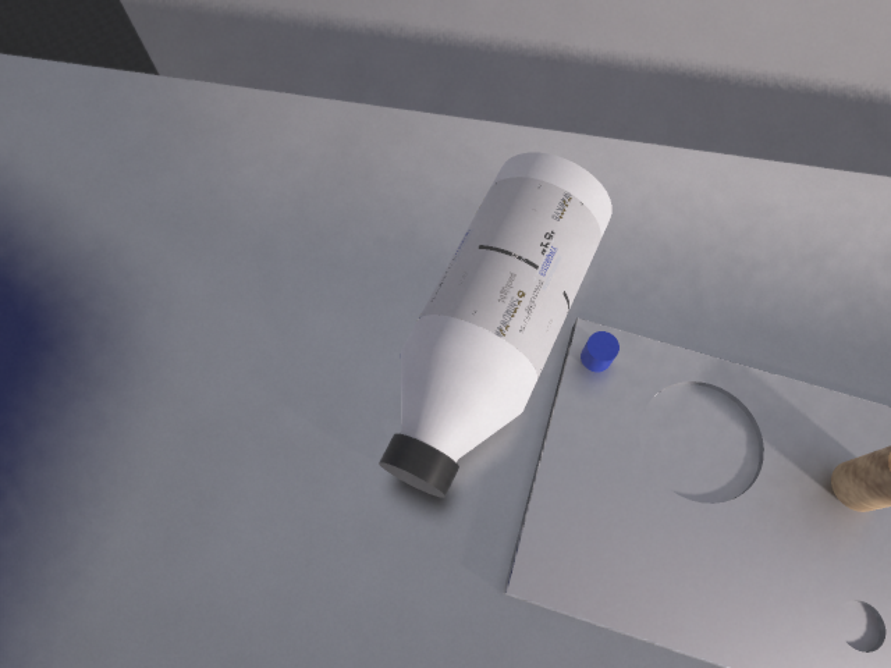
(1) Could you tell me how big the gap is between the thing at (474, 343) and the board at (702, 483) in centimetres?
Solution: Roughly 0.9cm.
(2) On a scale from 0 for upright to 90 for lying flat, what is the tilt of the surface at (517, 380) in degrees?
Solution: Roughly 39 deg.
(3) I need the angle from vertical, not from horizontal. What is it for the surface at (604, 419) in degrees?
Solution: Roughly 90 deg.
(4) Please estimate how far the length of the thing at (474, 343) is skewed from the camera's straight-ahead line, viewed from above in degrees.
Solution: Roughly 25 deg.
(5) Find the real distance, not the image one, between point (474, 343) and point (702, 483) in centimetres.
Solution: Roughly 12.1cm.
